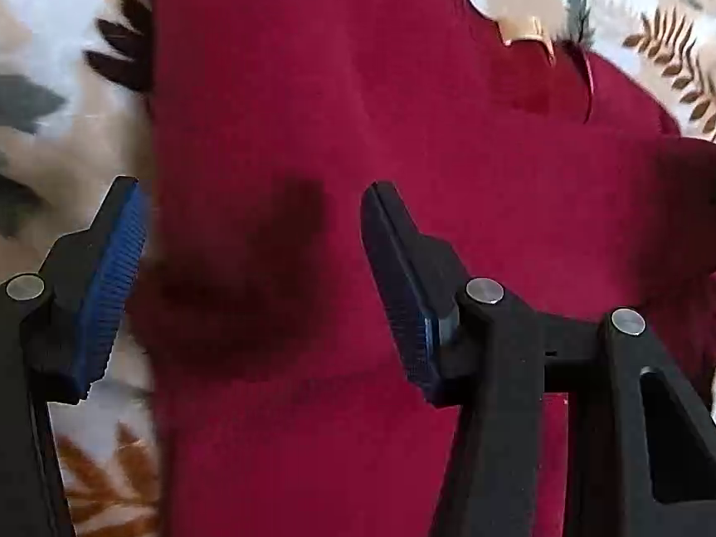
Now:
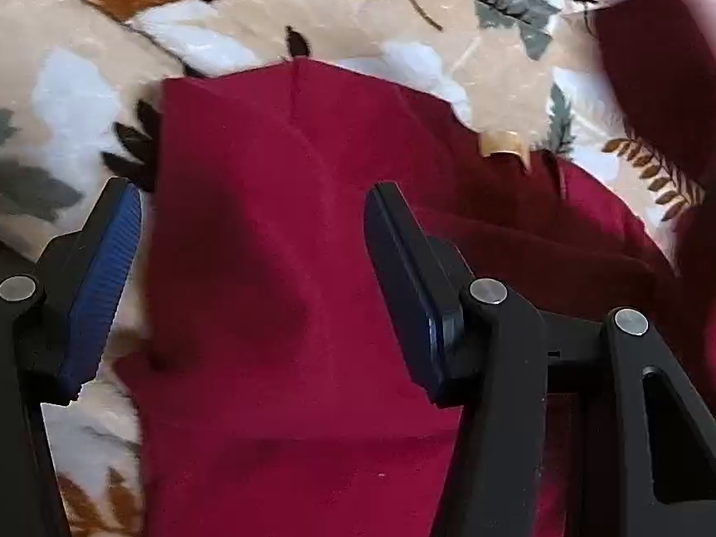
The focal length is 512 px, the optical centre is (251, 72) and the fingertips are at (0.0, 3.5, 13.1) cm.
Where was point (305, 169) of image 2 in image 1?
[318, 51]
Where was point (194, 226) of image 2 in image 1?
[198, 123]
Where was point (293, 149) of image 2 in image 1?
[302, 30]
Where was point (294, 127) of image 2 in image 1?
[302, 9]
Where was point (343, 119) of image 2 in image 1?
[354, 4]
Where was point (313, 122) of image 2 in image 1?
[322, 6]
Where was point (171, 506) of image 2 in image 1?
[195, 468]
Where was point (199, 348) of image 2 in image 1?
[213, 269]
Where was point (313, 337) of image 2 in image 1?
[336, 247]
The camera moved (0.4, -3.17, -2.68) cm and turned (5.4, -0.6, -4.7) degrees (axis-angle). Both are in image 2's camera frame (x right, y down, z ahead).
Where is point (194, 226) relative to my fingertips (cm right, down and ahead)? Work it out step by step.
Match in image 1: (198, 123)
Lens distortion: too large to triangulate
Estimated depth ~ 19.9 cm
Right of the camera ~ -2.3 cm
Down from the camera ~ 6.2 cm
Offset = (right, down, depth) - fingertips = (-2.3, 6.2, 19.9) - (0.0, 3.5, 13.1) = (-2.3, 2.7, 6.8) cm
Between the fingers? no
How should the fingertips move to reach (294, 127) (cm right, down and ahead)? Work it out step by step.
Match in image 1: (302, 9)
Lens distortion: small
With the camera's turn undone = (302, 9) rotated by (-5.4, 0.6, 4.7) degrees = (310, 62)
Disparity in y = 62 - 127 = -65 px
Pixels from centre = 62 - 72 = -10 px
Depth = (focal length * move down - pixels from centre * move ahead) / disparity = (512 * (-3.17) - (-10) * (-2.68)) / (-65) = (-1623.04 - 26.8) / (-65) = -1649.84 / (-65) = 25.4 cm
Right of the camera = (x - centre x) * depth / focal length = (294 - 251) * 25.4 / 512 = 2.1 cm
Down from the camera = (y - centre y) * depth / focal length = (127 - 72) * 25.4 / 512 = 2.7 cm
Offset = (right, down, depth) - fingertips = (2.1, 2.7, 25.4) - (0.0, 3.5, 13.1) = (2.1, -0.8, 12.3) cm
Between the fingers? no
